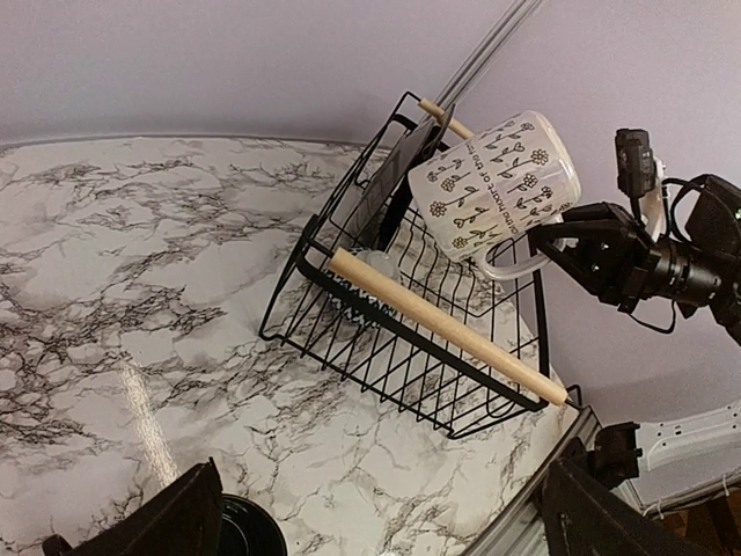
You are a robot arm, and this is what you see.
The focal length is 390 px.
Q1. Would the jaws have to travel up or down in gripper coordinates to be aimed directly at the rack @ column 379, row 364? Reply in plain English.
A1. For pointing at the rack @ column 379, row 364, the required vertical shift in the gripper frame is down.

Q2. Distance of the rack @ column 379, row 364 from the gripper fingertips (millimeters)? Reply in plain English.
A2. From the end effector fingertips to the rack it is 408 millimetres.

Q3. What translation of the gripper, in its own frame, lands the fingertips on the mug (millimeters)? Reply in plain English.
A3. The arm brings its fingertips to the mug by translating the gripper 89 millimetres to the right, 45 millimetres up and 205 millimetres forward.

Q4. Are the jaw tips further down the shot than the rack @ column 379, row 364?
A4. Yes.

